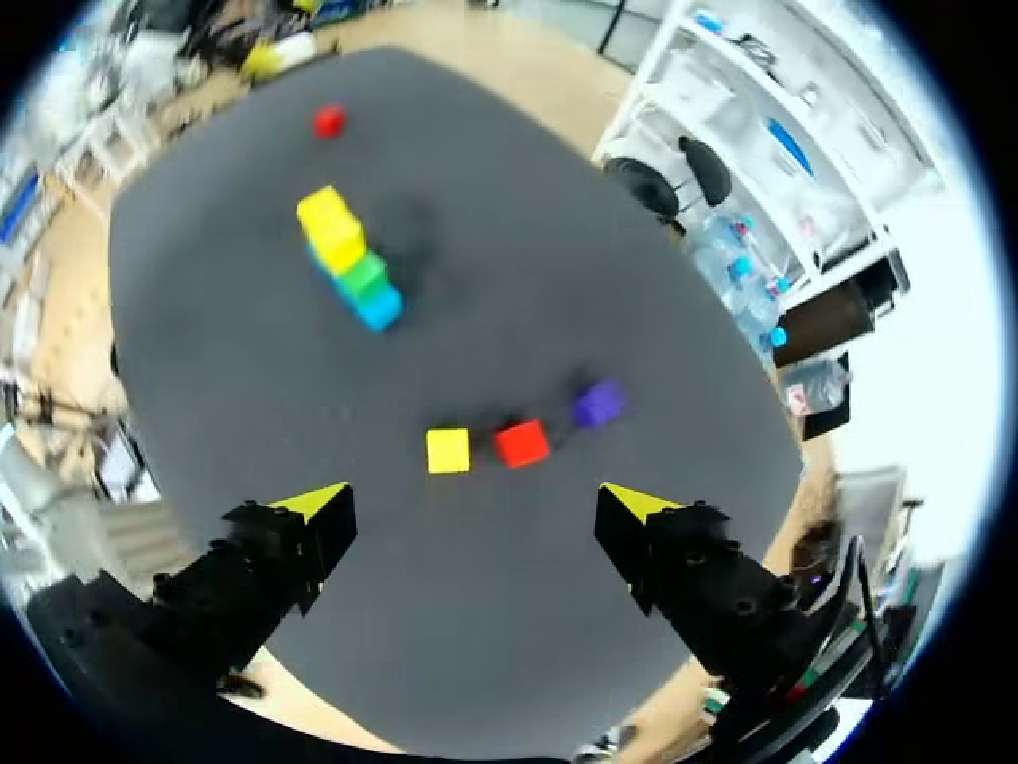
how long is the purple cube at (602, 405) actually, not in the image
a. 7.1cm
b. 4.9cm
b. 4.9cm
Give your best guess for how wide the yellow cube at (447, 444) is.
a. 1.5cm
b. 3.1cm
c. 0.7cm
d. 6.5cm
b. 3.1cm
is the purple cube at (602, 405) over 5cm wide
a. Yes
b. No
b. No
